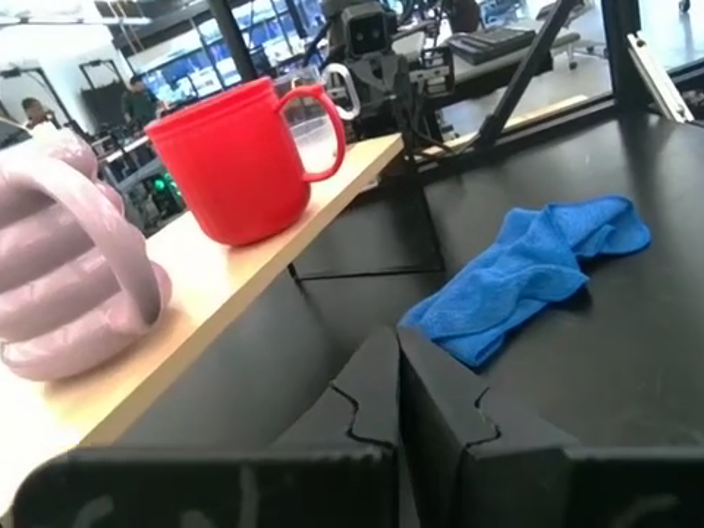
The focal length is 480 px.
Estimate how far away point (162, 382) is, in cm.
22.1
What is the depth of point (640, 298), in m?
0.352
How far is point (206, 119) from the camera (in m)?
0.274
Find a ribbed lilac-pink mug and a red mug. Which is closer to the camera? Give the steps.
Ribbed lilac-pink mug: pixel (34, 264), depth ≈ 20.6 cm
Red mug: pixel (232, 162), depth ≈ 28.5 cm
Comparison: 20.6 < 28.5
Closer to the camera: ribbed lilac-pink mug
